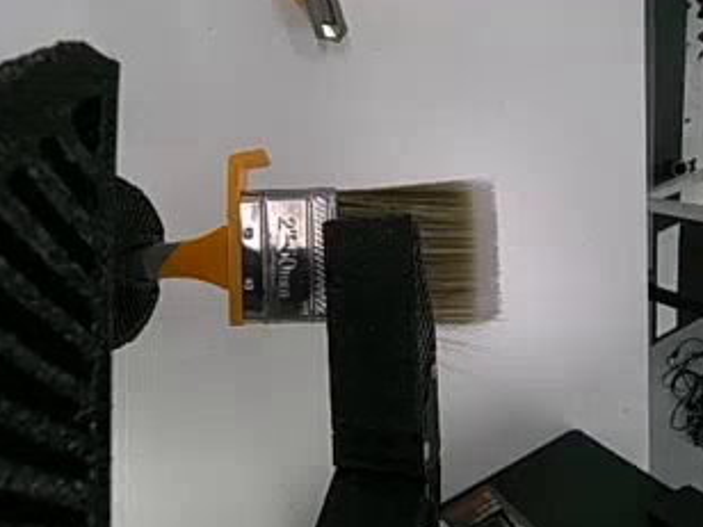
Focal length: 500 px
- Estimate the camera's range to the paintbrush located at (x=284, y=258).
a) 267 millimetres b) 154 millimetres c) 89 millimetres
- b) 154 millimetres
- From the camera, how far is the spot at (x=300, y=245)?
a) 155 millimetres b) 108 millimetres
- a) 155 millimetres
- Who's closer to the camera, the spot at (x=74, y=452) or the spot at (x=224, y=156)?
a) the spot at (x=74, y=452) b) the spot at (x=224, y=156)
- a) the spot at (x=74, y=452)
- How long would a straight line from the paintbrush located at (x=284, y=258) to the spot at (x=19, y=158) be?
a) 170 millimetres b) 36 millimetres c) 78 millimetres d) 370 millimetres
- c) 78 millimetres
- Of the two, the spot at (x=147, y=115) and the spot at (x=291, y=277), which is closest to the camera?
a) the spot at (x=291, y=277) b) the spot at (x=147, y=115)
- a) the spot at (x=291, y=277)
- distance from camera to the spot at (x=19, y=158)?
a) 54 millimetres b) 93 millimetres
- b) 93 millimetres
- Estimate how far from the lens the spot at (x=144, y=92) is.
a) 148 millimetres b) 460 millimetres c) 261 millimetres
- c) 261 millimetres
